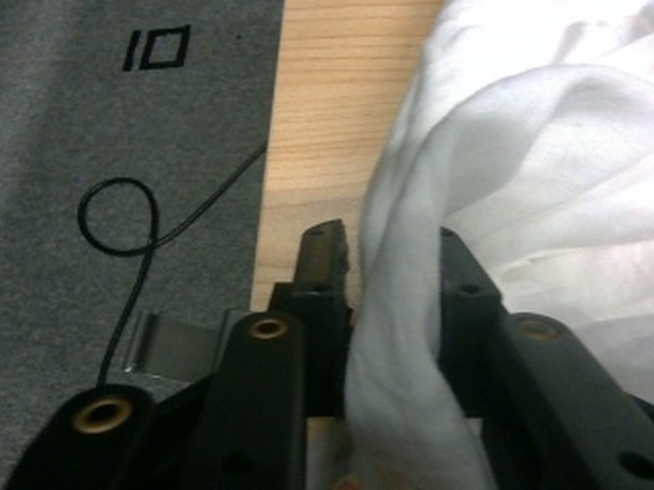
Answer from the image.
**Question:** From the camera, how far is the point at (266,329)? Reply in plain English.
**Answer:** The camera's distance to the point at (266,329) comes out to 74 mm.

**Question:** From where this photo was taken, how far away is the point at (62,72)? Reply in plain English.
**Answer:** Seen from the camera, the point at (62,72) lies at a depth of 1027 mm.

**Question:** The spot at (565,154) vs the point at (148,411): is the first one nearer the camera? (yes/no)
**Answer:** No

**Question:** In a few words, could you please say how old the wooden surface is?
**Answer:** I can't tell from the photo.

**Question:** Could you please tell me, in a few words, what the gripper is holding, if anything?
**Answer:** A fold of white fabric.

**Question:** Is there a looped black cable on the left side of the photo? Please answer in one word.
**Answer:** Yes

